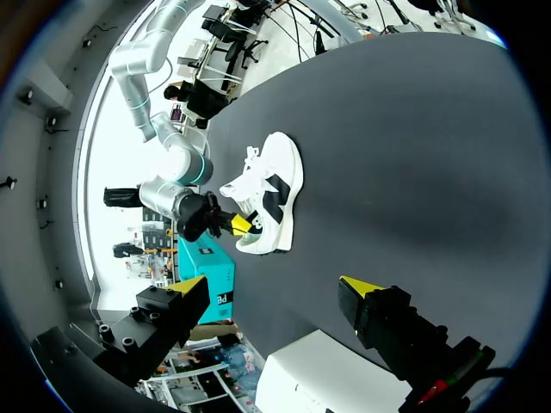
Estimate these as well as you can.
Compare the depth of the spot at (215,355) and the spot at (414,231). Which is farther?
the spot at (215,355)

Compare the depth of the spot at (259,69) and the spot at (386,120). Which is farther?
the spot at (259,69)

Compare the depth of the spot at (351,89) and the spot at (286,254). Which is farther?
the spot at (286,254)

